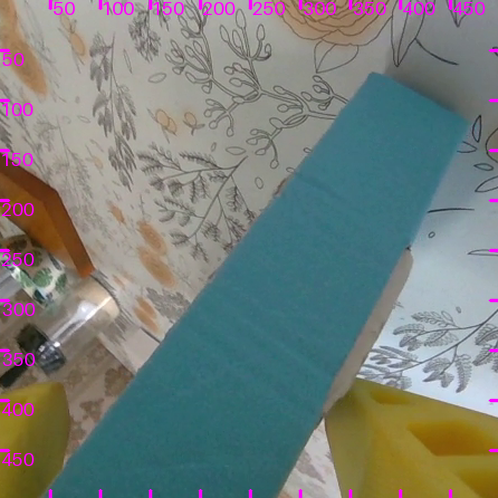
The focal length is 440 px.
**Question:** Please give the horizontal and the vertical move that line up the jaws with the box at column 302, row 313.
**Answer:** Right 1.8 cm and up 2.7 cm.

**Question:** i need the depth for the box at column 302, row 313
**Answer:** 7.7 cm.

